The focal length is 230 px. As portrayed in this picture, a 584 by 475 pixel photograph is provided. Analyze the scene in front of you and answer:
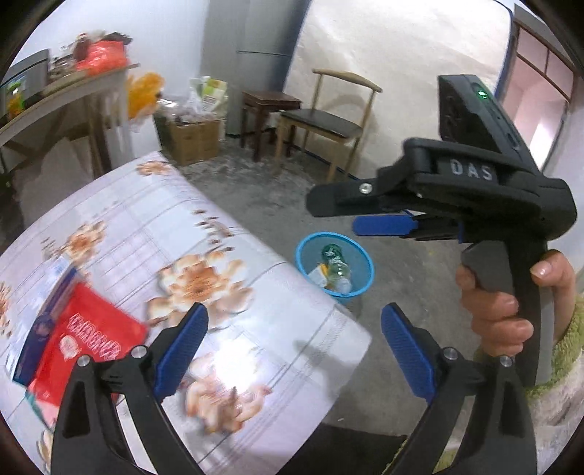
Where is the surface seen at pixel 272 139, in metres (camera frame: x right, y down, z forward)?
(-0.161, -0.875, 1.697)

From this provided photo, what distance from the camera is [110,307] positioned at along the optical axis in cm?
19.9

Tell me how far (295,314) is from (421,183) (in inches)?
8.35

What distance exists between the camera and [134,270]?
0.247m

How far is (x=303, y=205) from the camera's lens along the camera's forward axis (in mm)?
1207

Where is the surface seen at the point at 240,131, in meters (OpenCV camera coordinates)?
(-0.403, -0.894, 1.573)

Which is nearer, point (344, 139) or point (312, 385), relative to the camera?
point (312, 385)

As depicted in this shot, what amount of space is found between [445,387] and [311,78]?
183.7 centimetres

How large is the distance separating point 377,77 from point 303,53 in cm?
64.1

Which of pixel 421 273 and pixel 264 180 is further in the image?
pixel 264 180

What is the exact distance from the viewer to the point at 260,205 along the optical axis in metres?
1.140

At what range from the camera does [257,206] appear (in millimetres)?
1130

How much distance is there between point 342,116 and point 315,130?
0.511 m

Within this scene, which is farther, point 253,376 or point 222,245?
point 222,245

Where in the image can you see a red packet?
[88,340]

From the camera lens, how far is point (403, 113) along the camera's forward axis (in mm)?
1103

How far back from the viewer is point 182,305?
232mm

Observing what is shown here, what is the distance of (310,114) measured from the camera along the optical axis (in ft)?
3.762
